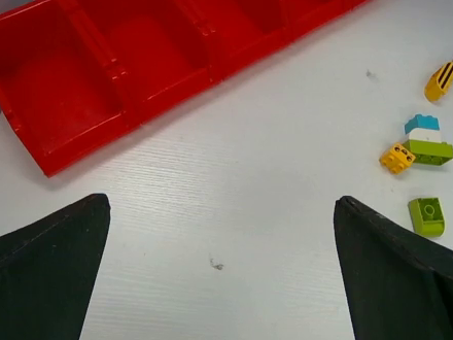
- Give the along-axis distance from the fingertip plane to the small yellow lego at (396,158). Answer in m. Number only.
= 0.243
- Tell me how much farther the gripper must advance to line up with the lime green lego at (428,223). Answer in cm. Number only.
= 17.0
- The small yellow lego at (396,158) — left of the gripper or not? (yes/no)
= no
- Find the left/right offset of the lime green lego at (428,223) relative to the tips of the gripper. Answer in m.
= 0.245 right
